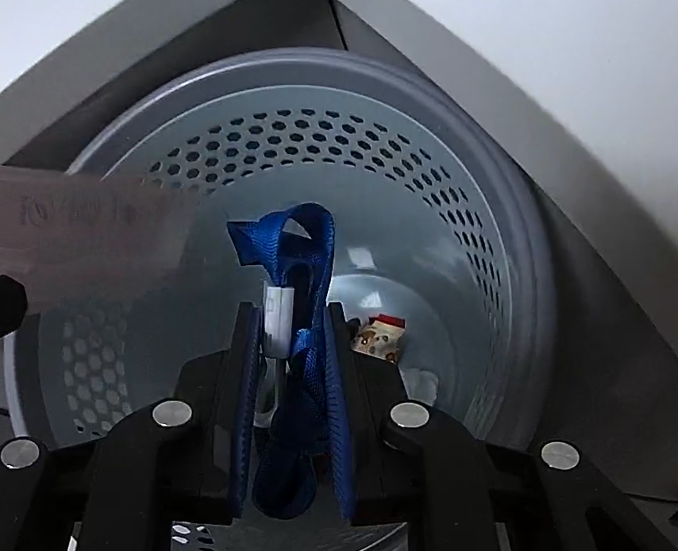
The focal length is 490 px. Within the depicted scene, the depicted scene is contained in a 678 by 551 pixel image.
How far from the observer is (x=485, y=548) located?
5.5 cm

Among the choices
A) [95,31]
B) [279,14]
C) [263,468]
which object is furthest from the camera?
[279,14]

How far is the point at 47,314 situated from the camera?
23.9 centimetres

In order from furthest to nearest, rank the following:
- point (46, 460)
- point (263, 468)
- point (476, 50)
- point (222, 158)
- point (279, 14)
1. point (222, 158)
2. point (279, 14)
3. point (476, 50)
4. point (263, 468)
5. point (46, 460)

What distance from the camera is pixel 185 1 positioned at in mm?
206

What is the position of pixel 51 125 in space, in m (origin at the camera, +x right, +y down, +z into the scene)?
(-0.156, -0.078, 0.223)

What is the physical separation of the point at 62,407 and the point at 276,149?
0.20m

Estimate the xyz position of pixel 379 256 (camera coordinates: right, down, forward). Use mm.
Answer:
(31, -14, 374)

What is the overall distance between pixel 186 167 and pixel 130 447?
0.807ft

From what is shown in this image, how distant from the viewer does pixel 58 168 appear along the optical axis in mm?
252

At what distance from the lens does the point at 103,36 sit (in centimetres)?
19.8

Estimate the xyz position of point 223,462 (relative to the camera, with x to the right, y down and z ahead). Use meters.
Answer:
(-0.017, 0.030, 0.071)

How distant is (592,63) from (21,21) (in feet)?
0.96

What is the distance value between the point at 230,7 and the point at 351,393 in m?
0.22

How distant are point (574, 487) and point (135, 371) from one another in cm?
29.5

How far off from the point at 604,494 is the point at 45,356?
0.26 meters

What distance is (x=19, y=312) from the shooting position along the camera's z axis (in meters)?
0.13

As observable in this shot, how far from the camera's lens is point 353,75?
0.22 meters

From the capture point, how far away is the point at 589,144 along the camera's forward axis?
0.11 m

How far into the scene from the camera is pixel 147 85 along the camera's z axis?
0.788 feet

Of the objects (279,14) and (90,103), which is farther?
(279,14)

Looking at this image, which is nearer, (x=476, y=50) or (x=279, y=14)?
(x=476, y=50)

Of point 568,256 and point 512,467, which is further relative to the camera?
point 568,256
